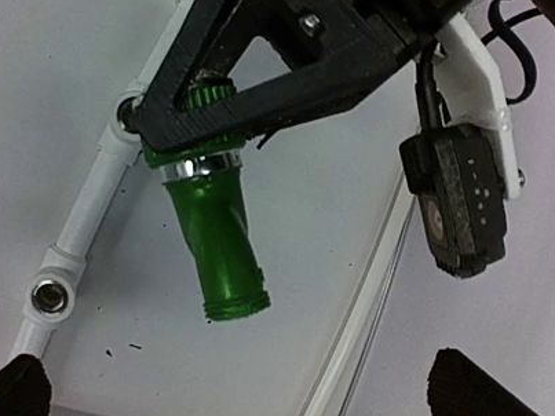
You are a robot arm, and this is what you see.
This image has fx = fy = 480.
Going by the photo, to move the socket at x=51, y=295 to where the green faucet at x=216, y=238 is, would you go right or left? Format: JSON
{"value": "right"}
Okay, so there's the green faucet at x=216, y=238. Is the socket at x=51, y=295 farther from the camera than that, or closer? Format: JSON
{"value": "farther"}
